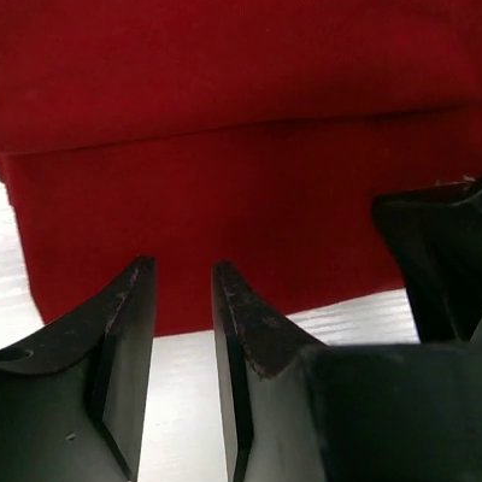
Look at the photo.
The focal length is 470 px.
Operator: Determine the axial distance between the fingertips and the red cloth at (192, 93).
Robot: 6.2 centimeters.
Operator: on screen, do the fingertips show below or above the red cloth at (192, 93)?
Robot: Below.
